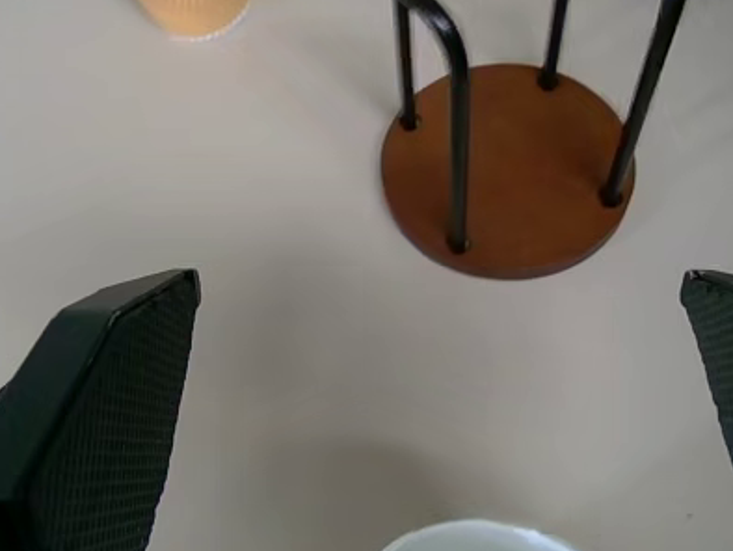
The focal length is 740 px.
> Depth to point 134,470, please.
8.0cm
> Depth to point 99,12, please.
38.6cm
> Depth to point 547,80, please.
31.3cm
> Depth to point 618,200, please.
28.8cm
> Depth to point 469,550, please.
18.3cm
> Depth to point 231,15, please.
36.5cm
